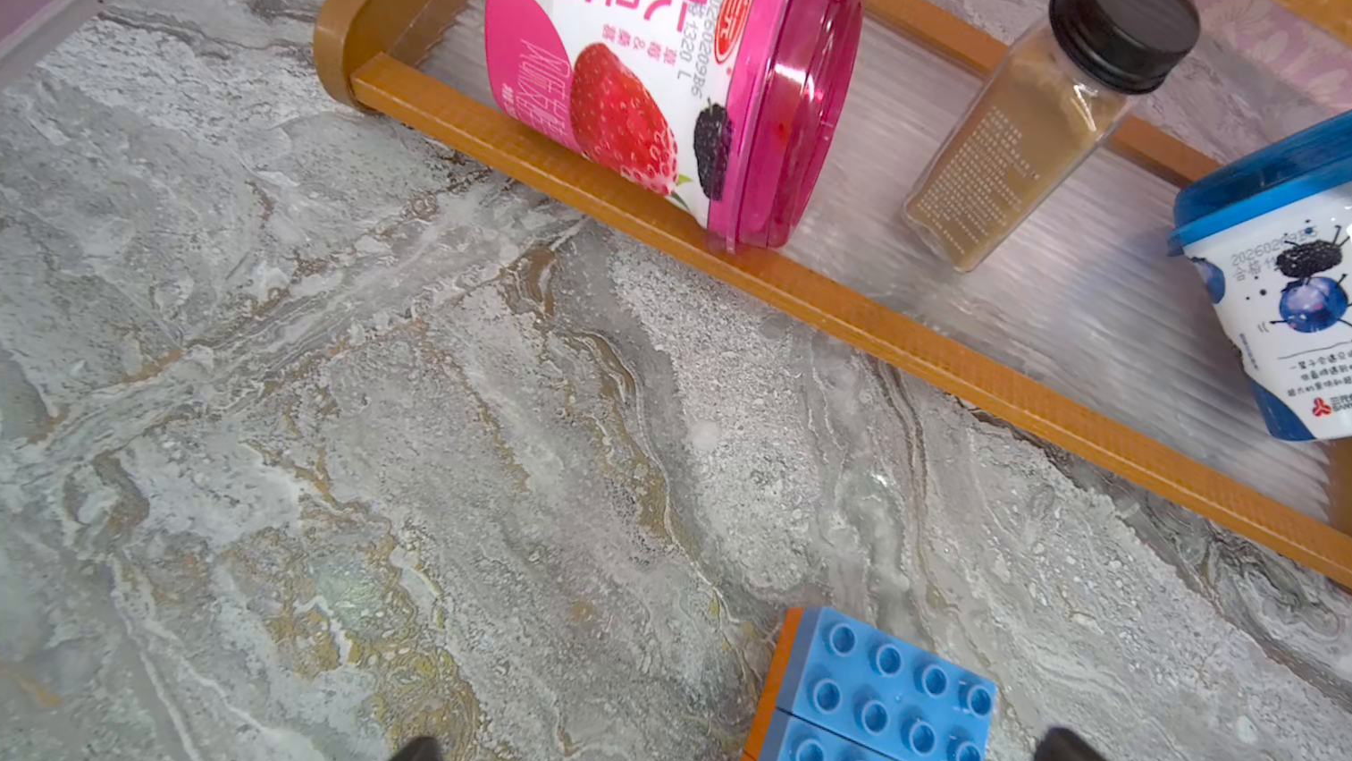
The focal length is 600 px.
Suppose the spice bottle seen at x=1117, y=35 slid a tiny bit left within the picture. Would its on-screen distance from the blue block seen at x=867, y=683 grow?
no
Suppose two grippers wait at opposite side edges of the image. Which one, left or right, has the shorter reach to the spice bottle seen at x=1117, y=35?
right
